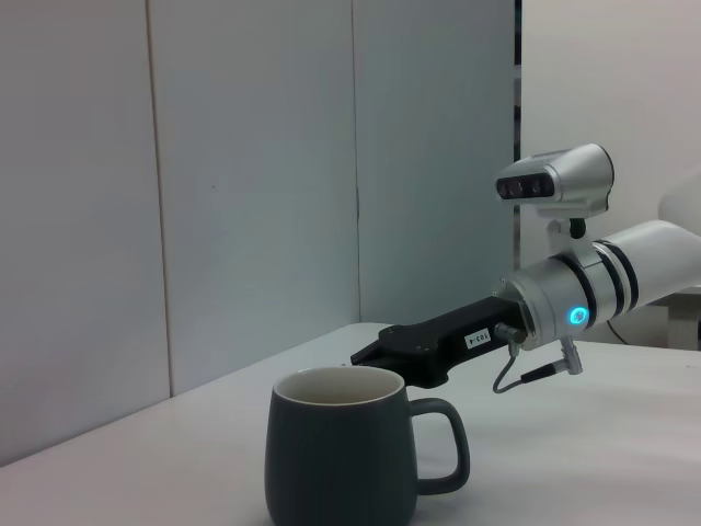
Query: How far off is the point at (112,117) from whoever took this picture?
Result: 58.1 cm
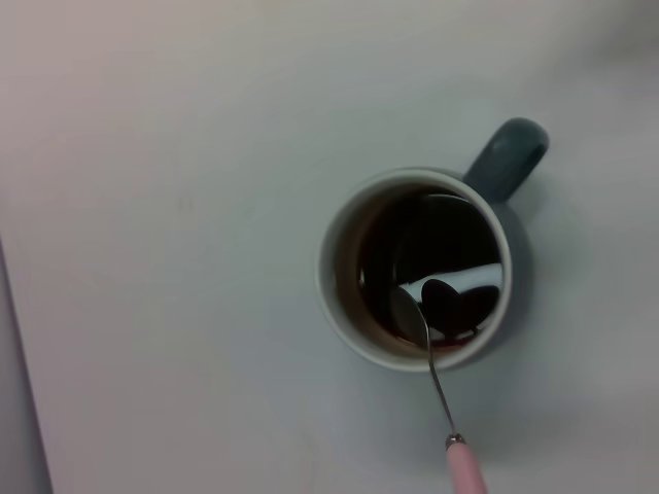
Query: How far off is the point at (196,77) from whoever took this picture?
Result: 37.4 cm
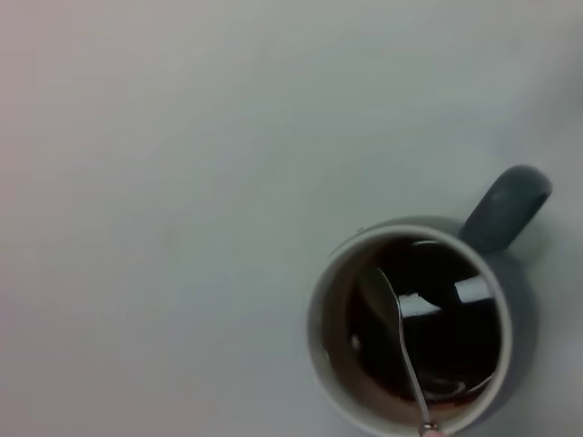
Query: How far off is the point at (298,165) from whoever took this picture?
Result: 36.7 cm
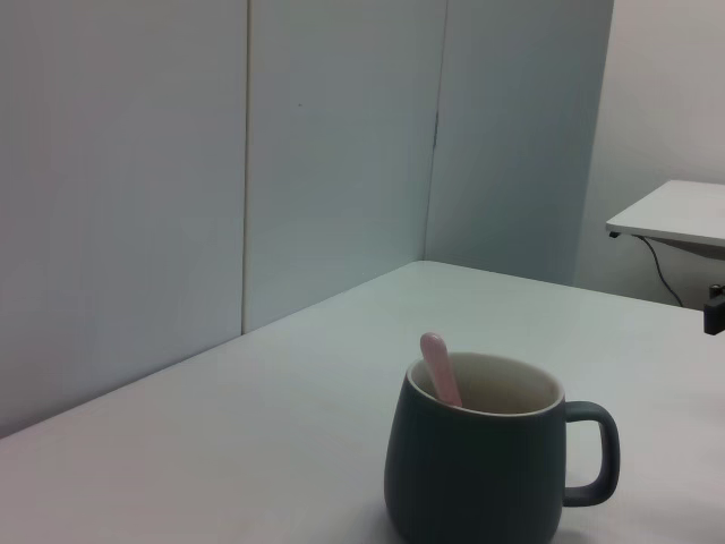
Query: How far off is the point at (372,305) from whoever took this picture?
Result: 74.3 cm
